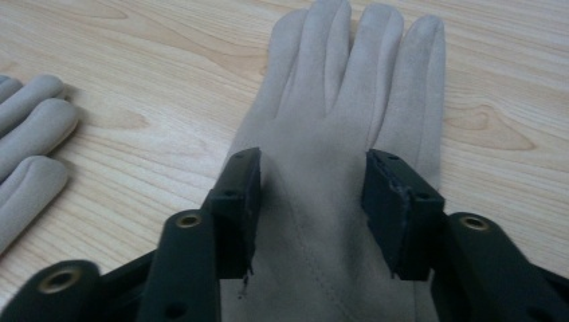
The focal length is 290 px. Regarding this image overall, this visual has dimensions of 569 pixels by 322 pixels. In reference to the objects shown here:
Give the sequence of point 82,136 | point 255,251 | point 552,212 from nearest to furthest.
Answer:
1. point 255,251
2. point 552,212
3. point 82,136

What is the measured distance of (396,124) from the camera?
110mm

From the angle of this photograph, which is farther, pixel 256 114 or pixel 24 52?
pixel 24 52

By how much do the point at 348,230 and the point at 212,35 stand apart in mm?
140

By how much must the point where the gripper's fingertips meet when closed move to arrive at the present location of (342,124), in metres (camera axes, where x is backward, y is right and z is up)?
(-0.001, 0.014, 0.021)

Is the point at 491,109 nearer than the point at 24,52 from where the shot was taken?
Yes

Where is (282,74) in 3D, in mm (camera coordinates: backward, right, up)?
(-137, -1, 40)

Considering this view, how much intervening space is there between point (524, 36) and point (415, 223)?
171 millimetres

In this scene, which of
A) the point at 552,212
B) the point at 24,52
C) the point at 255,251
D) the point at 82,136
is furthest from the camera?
the point at 24,52

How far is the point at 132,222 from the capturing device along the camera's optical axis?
0.112 meters

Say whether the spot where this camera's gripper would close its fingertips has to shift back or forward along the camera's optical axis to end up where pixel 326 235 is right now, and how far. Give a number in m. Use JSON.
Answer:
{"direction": "back", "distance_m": 0.023}

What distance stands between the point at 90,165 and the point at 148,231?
0.043m

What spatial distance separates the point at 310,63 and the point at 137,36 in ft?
0.360

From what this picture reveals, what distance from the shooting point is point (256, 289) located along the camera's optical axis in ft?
0.276

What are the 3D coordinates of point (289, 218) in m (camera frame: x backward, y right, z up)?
(-0.093, 0.002, -0.018)

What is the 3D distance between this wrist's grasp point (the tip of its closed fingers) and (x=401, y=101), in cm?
4.9

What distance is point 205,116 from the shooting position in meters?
0.139

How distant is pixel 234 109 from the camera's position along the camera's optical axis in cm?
14.1

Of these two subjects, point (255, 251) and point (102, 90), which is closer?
point (255, 251)

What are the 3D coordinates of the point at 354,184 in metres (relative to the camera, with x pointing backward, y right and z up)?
(-0.099, 0.024, -0.008)

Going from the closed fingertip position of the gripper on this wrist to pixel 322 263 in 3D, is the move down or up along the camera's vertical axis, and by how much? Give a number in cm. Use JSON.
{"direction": "down", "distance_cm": 2.4}

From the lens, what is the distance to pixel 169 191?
0.389 ft

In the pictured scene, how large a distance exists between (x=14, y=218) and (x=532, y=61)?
25.0 cm

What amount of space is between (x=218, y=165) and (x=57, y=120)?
72mm

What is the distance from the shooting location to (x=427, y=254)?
0.234 feet

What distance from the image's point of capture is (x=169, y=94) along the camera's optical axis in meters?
0.147

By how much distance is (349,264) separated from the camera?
0.281ft
